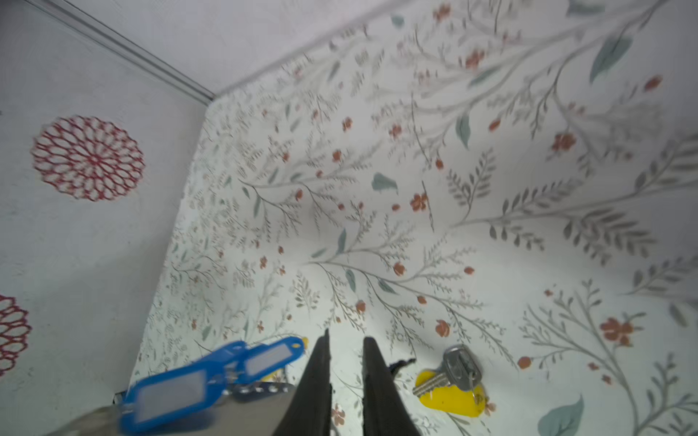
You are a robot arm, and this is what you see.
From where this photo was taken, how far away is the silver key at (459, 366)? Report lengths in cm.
17.9cm

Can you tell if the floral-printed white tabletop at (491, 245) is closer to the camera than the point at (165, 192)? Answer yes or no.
yes

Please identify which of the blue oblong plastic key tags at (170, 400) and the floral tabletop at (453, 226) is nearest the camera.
the blue oblong plastic key tags

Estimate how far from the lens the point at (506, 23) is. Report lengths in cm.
21.4cm

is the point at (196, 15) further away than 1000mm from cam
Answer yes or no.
no

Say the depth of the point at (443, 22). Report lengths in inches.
10.0in

